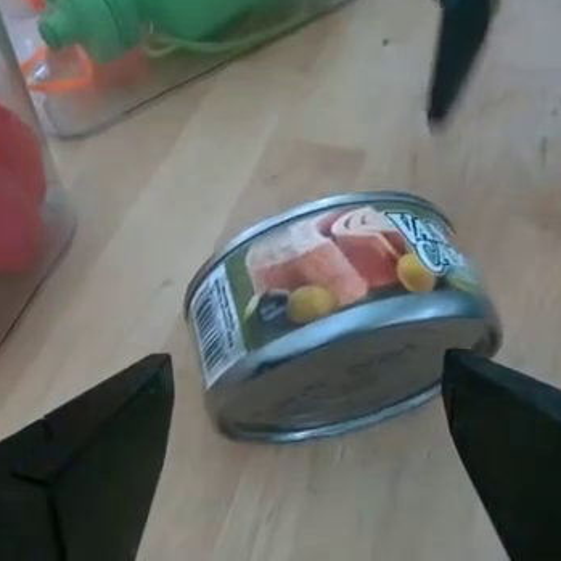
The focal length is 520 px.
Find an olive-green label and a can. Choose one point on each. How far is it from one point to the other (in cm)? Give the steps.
Olive-green label: pixel (357, 254), depth: about 13.0 cm
Can: pixel (336, 298), depth: about 12.6 cm
Difference across the image: about 1.2 cm
Depth difference = 13.0 - 12.6 = 0.4 cm
Total distance = sqrt(difference across the image^2 + depth difference^2) = sqrt(1.2^2 + 0.4^2) = 1.3 cm
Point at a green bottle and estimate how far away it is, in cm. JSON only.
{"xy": [97, 15], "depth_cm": 25.4}
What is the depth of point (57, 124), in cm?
27.9
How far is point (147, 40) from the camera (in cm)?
27.8
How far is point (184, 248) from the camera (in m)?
0.226
